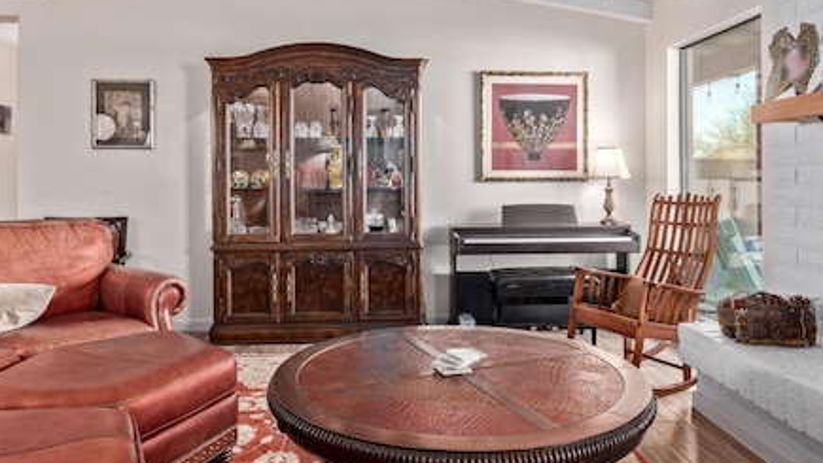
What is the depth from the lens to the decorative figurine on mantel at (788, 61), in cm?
281.2
